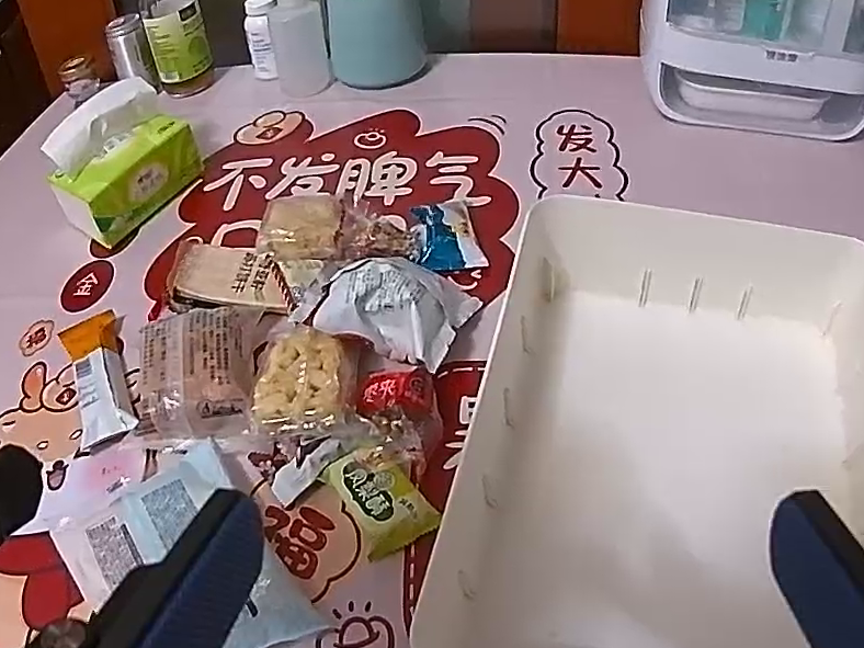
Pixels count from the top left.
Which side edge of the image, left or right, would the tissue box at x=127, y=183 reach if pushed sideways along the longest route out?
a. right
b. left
a. right
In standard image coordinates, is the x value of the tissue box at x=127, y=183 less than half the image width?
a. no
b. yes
b. yes
